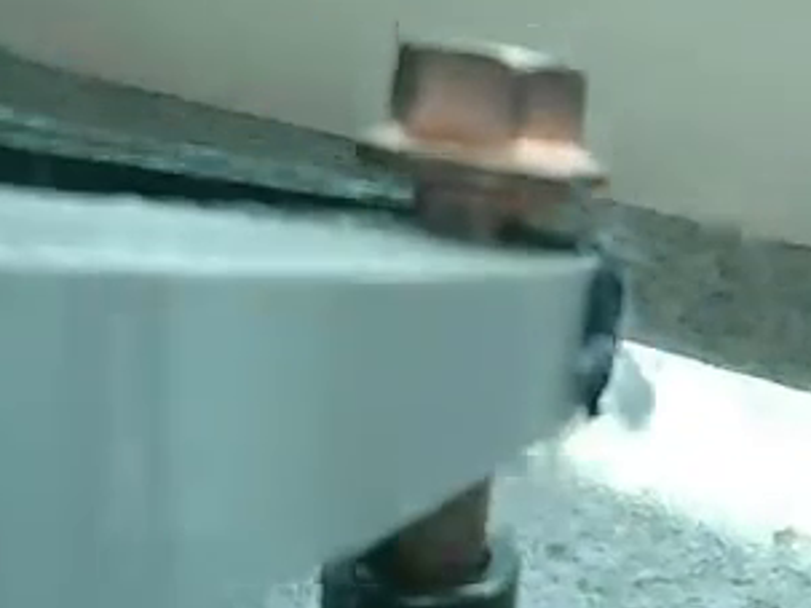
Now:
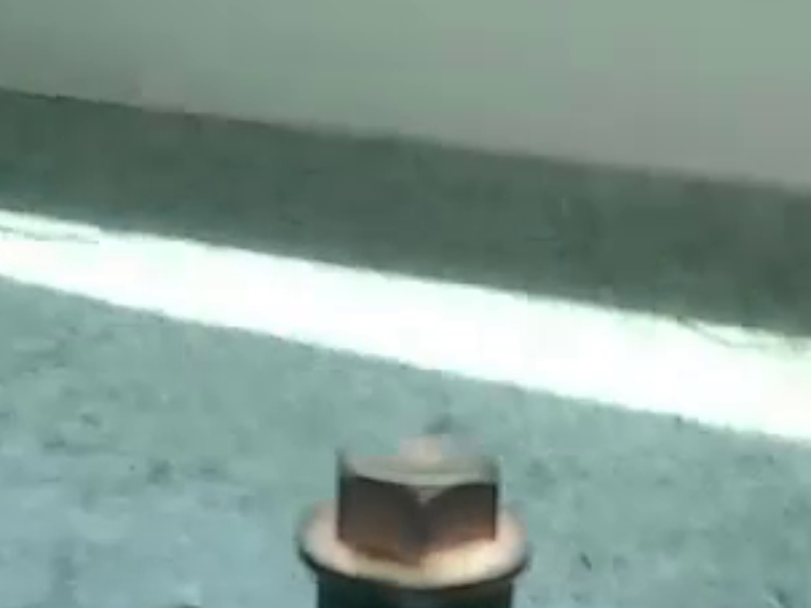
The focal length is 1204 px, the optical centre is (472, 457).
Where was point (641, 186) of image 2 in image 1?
out of view
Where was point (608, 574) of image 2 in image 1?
out of view
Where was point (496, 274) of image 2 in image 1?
out of view
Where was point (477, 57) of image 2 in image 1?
out of view
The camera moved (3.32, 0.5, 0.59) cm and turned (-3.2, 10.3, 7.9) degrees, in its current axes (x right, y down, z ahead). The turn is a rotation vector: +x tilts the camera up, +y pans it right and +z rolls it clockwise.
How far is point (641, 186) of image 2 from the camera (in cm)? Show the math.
In image 1: out of view, so can't triangulate
Estimated depth ≈ 44.4 cm
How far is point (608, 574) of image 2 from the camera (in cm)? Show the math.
In image 1: out of view, so can't triangulate
Estimated depth ≈ 28.3 cm
